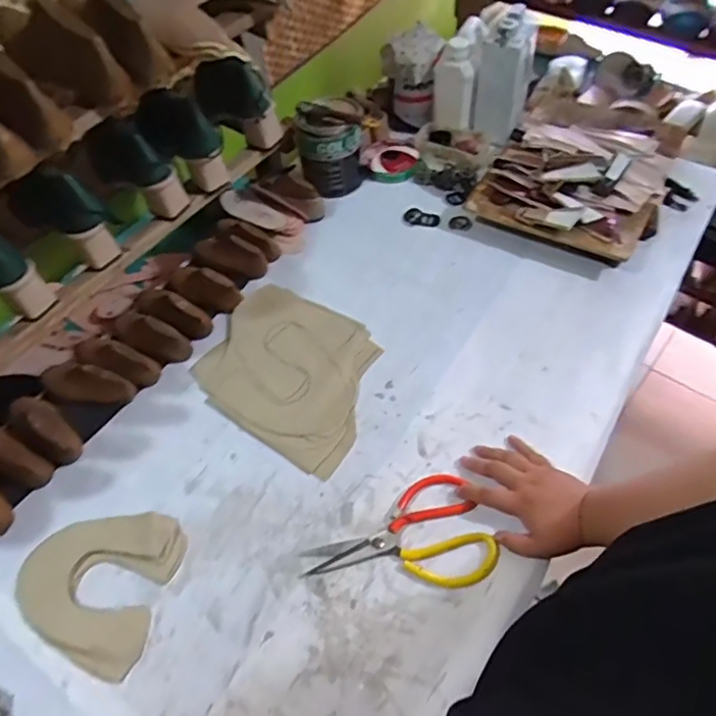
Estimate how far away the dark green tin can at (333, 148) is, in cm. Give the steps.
Edges: (331, 98), (330, 198)
Physical size ≈ 16.8 cm
Apparent size = √((331 − 330)² + (198 − 98)²) = 100 px
Focal length ≈ 590 px
Distance = focal length × physical size ÷ apparent size = 590 × 16.8 ÷ 100 = 99.1 cm
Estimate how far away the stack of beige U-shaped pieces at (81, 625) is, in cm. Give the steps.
Edges: (157, 512), (88, 672)
Physical size ≈ 19.7 cm
Apparent size = √((157 − 88)² + (672 − 512)²) = 174 px
Distance = focal length × physical size ÷ apparent size = 590 × 19.7 ÷ 174 = 66.8 cm
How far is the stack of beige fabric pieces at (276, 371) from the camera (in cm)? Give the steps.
Edges: (210, 349), (351, 447)
Physical size ≈ 23.7 cm
Apparent size = √((351 − 210)² + (447 − 349)²) = 172 px
Distance = focal length × physical size ÷ apparent size = 590 × 23.7 ÷ 172 = 81.3 cm
